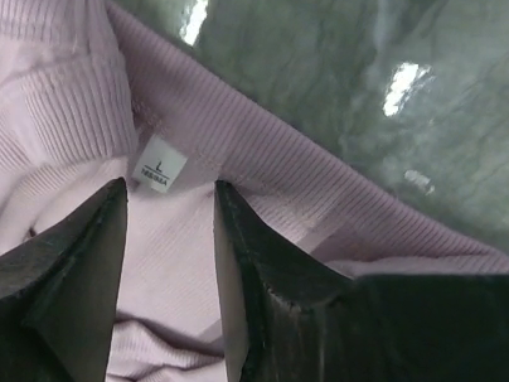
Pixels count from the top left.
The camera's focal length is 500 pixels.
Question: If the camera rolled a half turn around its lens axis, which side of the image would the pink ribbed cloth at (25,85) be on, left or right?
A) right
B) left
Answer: A)

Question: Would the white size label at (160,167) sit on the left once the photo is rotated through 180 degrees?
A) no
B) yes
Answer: A)

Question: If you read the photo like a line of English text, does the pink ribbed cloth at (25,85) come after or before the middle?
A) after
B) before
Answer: B)

